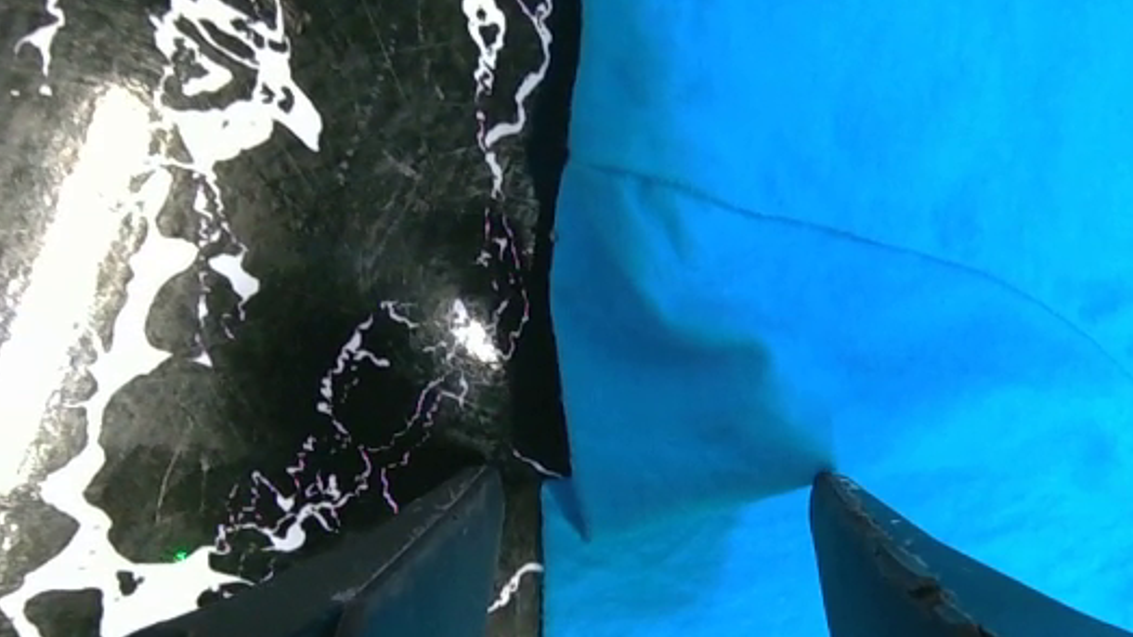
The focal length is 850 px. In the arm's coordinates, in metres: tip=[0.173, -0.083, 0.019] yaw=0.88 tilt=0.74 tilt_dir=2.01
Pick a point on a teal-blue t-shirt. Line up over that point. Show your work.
Teal-blue t-shirt: pixel (954, 209)
Where the gripper would land: (638, 487)
Offset right in the image: about 0.066 m
Offset up in the image: about 0.051 m
Image right, in the arm's axes = (cos(yaw), sin(yaw)) = (cos(0.88), sin(0.88)) = (0.637, 0.771)
Image up, in the arm's axes = (-sin(yaw), cos(yaw)) = (-0.771, 0.637)
Move = offset right * image right + offset up * image up = 0.066 * (0.637, 0.771) + 0.051 * (-0.771, 0.637) = (0.003, 0.083) m
Target = tip + move = (0.173, -0.083) + (0.003, 0.083) = (0.176, 0.000) m
Distance to move = sqrt(0.003^2 + 0.083^2) = 0.083 m
Already lined up (within 0.02 m)? 0.083 >= 0.02, so no
